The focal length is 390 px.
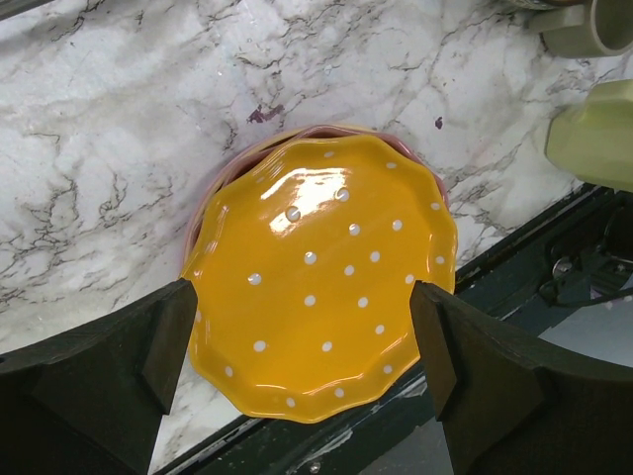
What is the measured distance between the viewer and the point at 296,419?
26.5 cm

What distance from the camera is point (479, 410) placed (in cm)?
8.9

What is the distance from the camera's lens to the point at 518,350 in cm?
8.0

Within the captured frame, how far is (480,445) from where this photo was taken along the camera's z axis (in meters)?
0.089

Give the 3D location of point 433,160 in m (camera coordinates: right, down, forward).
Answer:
(0.096, -0.069, 0.328)

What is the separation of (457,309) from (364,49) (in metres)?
0.231

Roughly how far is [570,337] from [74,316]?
53.0cm

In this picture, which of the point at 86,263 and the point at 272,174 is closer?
the point at 272,174

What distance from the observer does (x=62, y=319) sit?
0.254 m

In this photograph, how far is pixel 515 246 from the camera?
40.0 cm

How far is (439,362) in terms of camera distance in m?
0.118

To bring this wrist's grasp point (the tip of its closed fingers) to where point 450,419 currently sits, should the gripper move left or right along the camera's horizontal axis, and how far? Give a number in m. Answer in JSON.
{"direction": "right", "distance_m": 0.044}

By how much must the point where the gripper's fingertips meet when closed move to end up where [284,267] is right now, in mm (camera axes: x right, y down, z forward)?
(-16, -3, 99)

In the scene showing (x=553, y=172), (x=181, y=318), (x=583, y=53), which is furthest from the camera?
(x=553, y=172)

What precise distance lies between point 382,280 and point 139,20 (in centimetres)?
22.5

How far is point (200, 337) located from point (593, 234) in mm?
431

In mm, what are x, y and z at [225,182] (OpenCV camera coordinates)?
(-54, -34, 222)

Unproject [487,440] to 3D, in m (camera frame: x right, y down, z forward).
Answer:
(0.037, 0.044, 0.085)

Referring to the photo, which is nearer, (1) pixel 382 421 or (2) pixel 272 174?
(2) pixel 272 174

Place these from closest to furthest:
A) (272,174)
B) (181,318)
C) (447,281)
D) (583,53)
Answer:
(181,318)
(272,174)
(447,281)
(583,53)

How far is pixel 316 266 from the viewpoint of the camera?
0.257 meters

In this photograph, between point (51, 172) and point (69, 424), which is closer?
point (69, 424)

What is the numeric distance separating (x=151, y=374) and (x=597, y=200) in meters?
0.482

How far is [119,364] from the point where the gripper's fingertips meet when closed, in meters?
0.071

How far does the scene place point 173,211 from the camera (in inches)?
10.28

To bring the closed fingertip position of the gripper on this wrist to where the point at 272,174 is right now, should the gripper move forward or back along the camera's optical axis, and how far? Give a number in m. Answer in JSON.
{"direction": "forward", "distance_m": 0.073}

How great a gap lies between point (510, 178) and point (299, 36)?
237 mm
